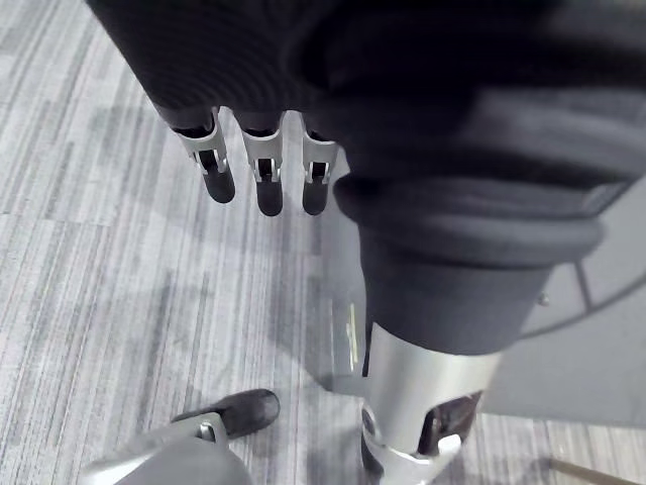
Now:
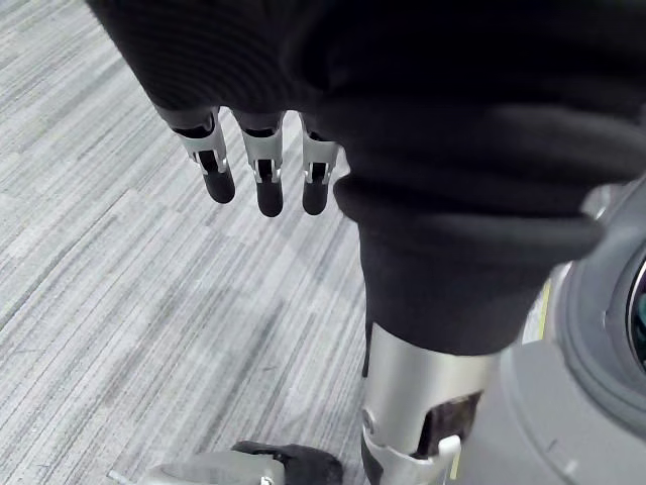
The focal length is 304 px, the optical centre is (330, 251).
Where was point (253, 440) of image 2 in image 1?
[186, 409]
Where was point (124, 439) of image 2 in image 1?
[49, 465]
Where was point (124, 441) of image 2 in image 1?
[50, 466]
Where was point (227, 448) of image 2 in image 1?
[163, 426]
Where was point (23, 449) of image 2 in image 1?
out of view
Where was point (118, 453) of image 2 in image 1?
[49, 481]
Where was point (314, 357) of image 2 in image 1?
[223, 313]
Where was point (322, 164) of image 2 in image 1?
on the gripper
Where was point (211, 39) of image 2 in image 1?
on the gripper
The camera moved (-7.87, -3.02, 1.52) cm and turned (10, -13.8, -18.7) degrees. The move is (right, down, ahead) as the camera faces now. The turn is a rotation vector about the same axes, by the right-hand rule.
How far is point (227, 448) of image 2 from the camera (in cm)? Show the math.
Same point in image 1: (163, 426)
Lens distortion: small
With the camera's turn undone = (163, 426) rotated by (-10, 13.8, 18.7) degrees = (184, 424)
Parallax in x = 184 - 227 = -43 px
Pixels from centre = 184 - 330 = -146 px
Depth = (focal length * move right - pixels from centre * move ahead) / parallax = (304 * (-7.87) - (-146) * 1.52) / (-43) = (-2392.48 - (-221.92)) / (-43) = -2170.56 / (-43) = 50.5 cm
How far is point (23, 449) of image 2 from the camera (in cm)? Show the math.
Same point in image 1: out of view, so can't triangulate
Depth: about 46.7 cm
